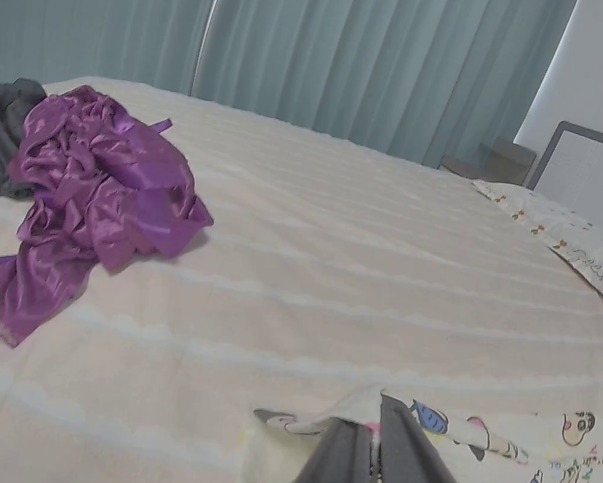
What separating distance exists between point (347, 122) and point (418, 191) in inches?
29.46

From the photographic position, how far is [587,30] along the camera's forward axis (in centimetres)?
92.5

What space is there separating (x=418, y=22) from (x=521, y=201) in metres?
0.949

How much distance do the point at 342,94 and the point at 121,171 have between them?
1240mm

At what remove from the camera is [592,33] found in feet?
2.950

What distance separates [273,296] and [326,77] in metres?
1.257

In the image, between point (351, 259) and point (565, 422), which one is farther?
point (351, 259)

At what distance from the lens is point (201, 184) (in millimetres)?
457

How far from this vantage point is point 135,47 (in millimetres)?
1165

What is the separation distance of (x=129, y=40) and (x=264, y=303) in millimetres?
1462

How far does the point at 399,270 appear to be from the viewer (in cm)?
38.2

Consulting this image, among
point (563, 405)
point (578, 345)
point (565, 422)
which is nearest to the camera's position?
point (565, 422)

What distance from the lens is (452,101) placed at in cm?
137.4

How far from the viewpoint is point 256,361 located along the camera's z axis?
0.220 metres

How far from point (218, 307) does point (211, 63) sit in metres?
1.322

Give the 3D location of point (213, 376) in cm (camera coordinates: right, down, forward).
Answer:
(-6.3, 9.0, 20.2)

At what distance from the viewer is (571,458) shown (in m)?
0.144

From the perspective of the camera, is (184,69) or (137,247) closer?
(137,247)

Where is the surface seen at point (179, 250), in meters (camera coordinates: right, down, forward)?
(-0.119, 0.008, 0.299)

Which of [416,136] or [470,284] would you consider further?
[416,136]

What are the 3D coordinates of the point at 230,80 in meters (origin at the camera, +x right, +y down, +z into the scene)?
(-0.333, -0.696, 1.279)

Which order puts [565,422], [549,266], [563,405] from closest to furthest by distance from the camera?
[565,422], [563,405], [549,266]

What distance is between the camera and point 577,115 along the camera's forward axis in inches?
39.58
